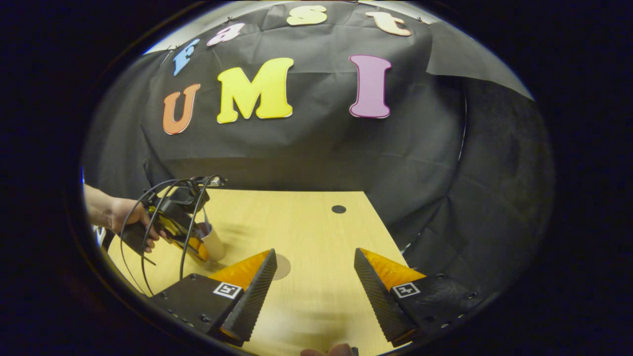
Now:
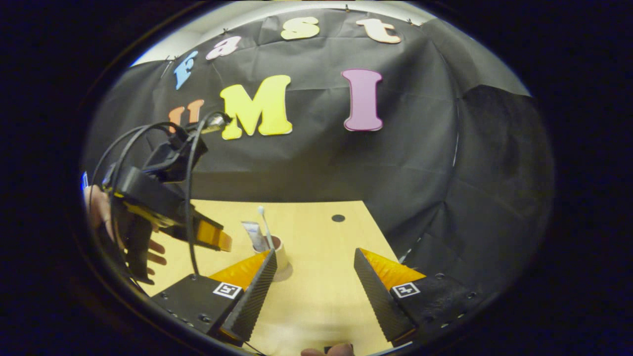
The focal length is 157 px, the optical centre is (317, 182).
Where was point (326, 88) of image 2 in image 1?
[331, 72]
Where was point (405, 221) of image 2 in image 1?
[407, 214]
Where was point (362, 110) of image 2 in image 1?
[369, 96]
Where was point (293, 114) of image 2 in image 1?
[294, 97]
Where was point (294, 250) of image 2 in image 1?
[293, 242]
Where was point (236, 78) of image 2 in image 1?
[235, 61]
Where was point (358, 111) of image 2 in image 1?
[365, 97]
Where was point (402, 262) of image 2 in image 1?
[402, 255]
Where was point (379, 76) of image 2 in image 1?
[388, 64]
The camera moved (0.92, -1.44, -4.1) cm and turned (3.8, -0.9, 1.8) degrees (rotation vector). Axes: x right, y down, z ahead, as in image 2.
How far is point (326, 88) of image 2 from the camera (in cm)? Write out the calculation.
Same point in image 1: (331, 72)
Lens distortion: too large to triangulate
Depth by eye ~ 50.5 cm
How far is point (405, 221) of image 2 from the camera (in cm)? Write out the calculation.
Same point in image 1: (407, 214)
Lens distortion: too large to triangulate
Depth by eye ~ 72.5 cm
